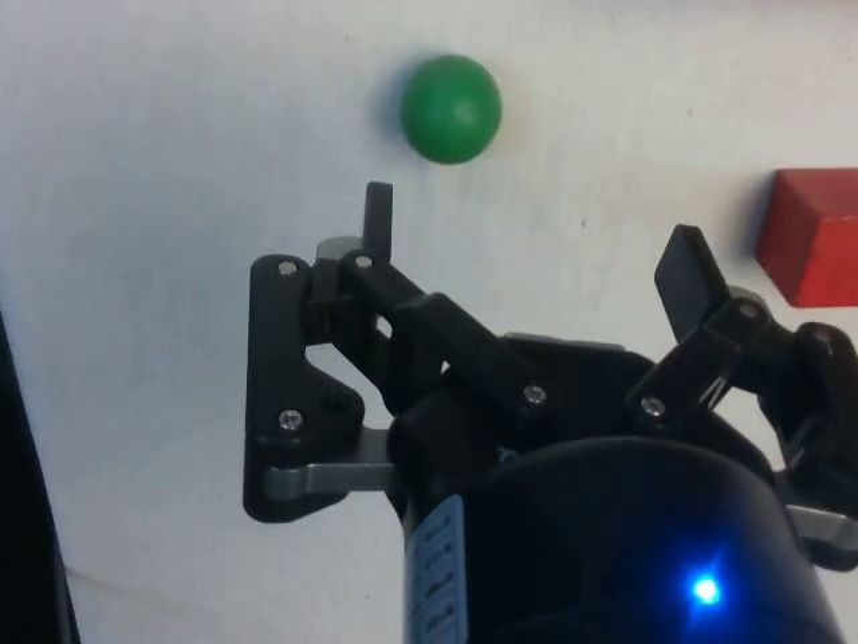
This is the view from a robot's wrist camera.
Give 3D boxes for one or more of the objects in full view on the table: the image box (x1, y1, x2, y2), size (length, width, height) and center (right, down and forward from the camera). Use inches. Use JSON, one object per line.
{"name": "green ball", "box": [400, 55, 501, 164], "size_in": [1.6, 1.5, 1.6], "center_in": [0.3, -3.7, 13.7]}

